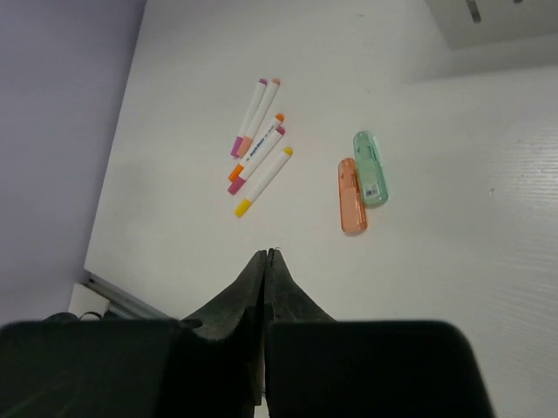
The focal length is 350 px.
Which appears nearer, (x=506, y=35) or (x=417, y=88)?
(x=506, y=35)

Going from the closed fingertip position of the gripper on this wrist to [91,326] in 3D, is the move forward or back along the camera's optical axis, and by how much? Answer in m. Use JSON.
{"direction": "back", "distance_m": 0.116}

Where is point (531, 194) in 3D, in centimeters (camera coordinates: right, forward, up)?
(19.9, 27.1, 1.3)

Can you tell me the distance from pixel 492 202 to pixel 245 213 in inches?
11.69

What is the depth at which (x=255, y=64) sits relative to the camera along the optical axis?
1.705ft

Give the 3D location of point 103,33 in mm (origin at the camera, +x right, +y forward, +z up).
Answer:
(-421, 809, 423)

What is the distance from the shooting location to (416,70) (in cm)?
35.2

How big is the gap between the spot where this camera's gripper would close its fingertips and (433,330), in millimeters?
118

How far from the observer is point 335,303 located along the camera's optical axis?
0.367 meters

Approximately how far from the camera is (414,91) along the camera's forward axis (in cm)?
35.0

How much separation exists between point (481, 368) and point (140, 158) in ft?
2.193

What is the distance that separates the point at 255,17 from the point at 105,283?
588mm

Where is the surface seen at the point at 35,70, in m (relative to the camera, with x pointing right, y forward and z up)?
(-0.520, 0.722, 0.300)

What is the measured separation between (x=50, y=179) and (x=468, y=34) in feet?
2.708

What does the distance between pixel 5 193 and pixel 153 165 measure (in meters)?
0.331

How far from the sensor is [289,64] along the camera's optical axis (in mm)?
472

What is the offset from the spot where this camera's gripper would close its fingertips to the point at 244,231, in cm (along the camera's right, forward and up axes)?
(-4.4, 32.6, -0.8)

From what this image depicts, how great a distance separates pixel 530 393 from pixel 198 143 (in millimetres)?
527

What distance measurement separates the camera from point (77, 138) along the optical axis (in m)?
0.792

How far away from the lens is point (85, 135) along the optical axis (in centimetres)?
80.4

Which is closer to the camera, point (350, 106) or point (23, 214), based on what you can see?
point (350, 106)

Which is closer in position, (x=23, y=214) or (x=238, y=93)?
(x=238, y=93)

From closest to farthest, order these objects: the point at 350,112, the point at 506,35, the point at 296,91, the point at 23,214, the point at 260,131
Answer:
the point at 506,35 → the point at 350,112 → the point at 296,91 → the point at 260,131 → the point at 23,214

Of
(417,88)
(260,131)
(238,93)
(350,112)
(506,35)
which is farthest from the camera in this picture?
(238,93)

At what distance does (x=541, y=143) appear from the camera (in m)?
0.273

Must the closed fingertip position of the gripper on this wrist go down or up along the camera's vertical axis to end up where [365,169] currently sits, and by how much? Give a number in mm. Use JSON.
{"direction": "up", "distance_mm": 63}

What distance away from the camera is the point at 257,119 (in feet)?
1.616
